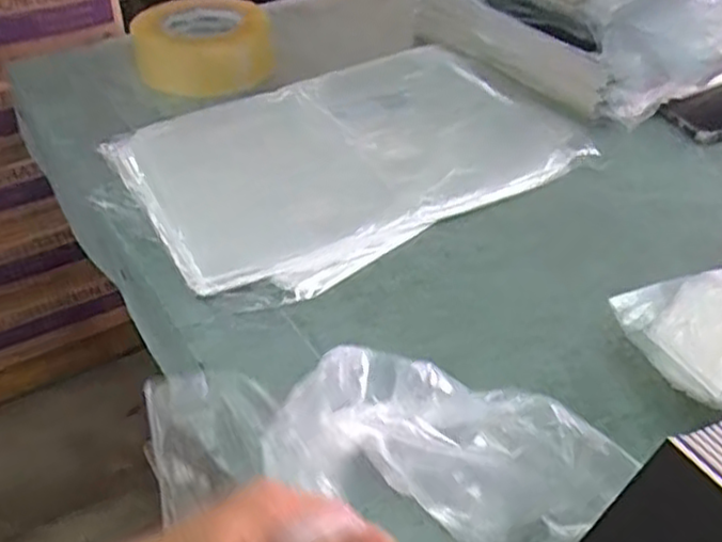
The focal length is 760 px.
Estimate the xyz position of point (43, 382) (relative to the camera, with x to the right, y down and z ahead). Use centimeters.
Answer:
(-65.6, 23.0, 156.8)

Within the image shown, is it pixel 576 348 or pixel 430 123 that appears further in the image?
pixel 430 123

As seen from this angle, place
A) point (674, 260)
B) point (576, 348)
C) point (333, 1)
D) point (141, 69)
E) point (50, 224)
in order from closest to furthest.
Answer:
point (576, 348), point (674, 260), point (141, 69), point (333, 1), point (50, 224)

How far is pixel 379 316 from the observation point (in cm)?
51.6

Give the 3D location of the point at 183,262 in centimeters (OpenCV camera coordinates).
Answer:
(-12.2, -0.5, 52.1)

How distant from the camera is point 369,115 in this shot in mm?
704

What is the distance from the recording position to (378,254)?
567 millimetres

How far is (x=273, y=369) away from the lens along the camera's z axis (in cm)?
48.3

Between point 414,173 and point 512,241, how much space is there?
0.101m

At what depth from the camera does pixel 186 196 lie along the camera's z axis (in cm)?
58.5

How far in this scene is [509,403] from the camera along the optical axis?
40.9 centimetres

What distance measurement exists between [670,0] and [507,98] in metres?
0.162

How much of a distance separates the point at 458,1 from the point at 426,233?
405mm

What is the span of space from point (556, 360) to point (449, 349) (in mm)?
70

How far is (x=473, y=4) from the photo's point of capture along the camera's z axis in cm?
85.5

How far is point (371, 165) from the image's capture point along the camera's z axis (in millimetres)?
627

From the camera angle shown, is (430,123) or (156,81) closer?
(430,123)

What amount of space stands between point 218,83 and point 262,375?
477 mm

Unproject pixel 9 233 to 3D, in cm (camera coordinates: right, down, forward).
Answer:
(-65.8, -7.1, 142.1)

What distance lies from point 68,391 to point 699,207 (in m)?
1.331

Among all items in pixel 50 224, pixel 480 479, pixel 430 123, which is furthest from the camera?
pixel 50 224

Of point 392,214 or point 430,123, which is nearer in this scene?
point 392,214

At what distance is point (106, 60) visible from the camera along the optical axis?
0.827m
